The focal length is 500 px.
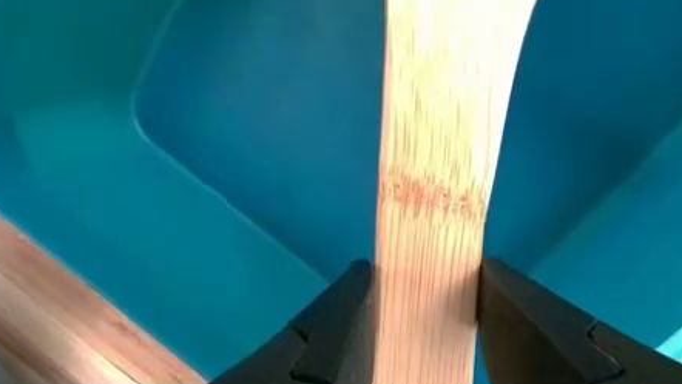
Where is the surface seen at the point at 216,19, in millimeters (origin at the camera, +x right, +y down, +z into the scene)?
(-44, -62, 183)

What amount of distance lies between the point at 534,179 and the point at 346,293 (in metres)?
0.102

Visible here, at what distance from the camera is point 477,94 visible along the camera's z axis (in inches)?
3.49

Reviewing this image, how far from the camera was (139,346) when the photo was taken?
249mm

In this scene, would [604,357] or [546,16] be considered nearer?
[604,357]

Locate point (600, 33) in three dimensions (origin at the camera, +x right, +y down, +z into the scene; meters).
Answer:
(0.077, -0.047, 0.141)

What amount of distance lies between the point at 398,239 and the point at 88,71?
5.66 inches

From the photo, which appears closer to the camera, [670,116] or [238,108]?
[670,116]

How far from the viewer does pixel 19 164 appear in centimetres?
16.8

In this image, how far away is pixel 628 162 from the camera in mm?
150

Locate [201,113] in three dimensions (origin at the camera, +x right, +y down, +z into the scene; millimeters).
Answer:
(-53, -30, 198)

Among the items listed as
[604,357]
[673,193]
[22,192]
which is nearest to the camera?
[604,357]

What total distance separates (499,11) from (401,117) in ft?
0.084

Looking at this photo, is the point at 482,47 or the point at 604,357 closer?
the point at 604,357

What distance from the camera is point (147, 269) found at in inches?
6.42

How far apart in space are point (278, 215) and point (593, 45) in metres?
0.126

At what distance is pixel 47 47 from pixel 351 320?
14.4 cm

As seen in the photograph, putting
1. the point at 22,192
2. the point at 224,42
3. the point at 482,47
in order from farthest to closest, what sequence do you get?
the point at 224,42, the point at 22,192, the point at 482,47

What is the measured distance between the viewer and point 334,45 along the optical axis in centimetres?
17.1

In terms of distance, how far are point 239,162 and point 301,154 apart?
0.088 ft

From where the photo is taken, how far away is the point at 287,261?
0.198 metres

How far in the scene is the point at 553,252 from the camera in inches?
6.55

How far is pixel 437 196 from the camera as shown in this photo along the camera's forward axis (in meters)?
0.091
